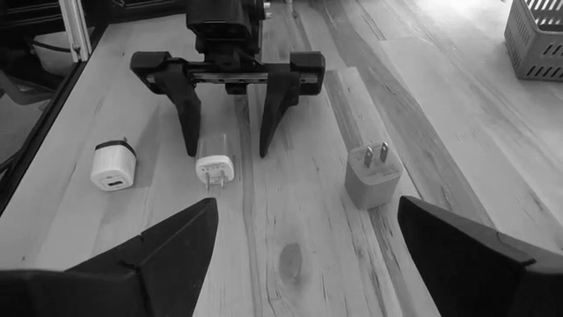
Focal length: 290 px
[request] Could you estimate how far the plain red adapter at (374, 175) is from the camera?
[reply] 20.1 cm
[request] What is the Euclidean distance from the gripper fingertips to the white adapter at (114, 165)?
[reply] 20.6 cm
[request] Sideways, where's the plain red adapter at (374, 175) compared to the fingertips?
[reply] 5.0 cm right
